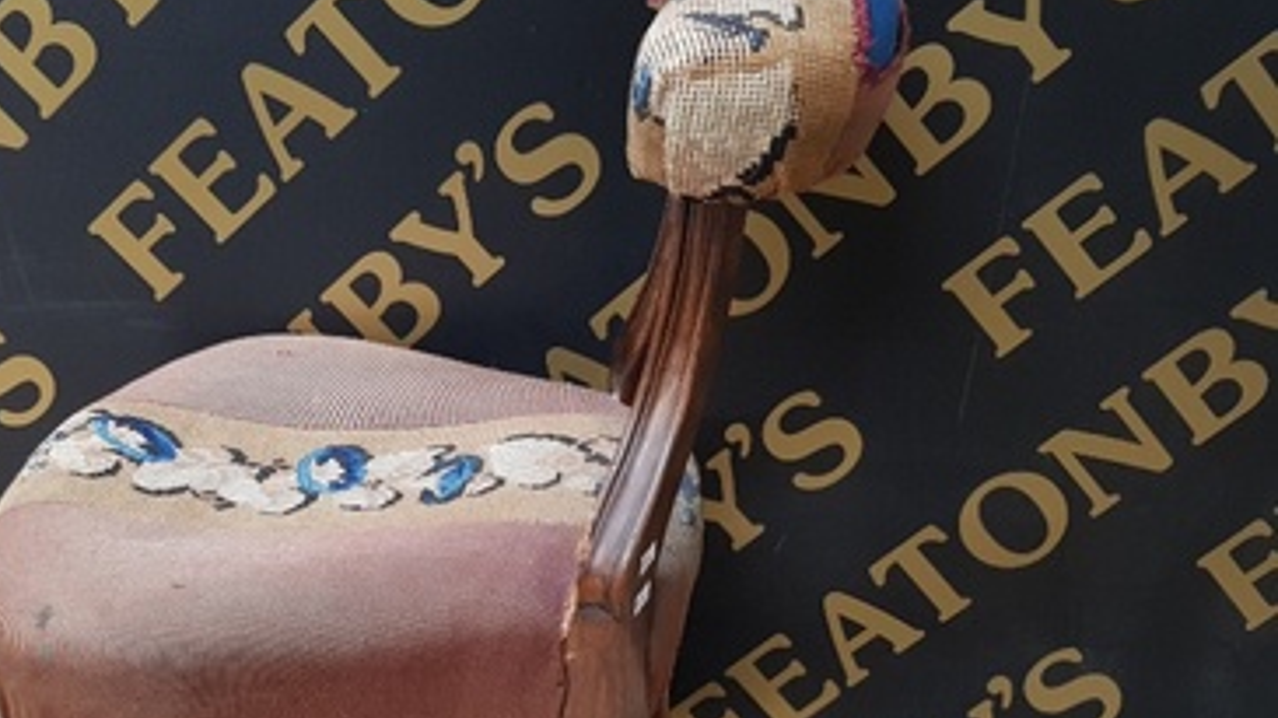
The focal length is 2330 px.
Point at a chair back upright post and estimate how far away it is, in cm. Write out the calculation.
Location: (663, 394)
Opposite edges: (607, 614), (709, 204)
Size in the image = √((709 − 607)² + (614 − 204)²) = 422 px
Actual size ≈ 26.9 cm
Distance = focal length × actual size / size in the image = 2330 × 26.9 / 422 = 148.5 cm
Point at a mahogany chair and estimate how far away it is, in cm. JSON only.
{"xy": [435, 495], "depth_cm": 161.9}
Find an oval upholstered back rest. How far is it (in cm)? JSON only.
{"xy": [761, 43], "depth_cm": 135.3}
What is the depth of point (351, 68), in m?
1.77
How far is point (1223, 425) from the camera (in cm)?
183.8
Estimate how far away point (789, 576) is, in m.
1.96
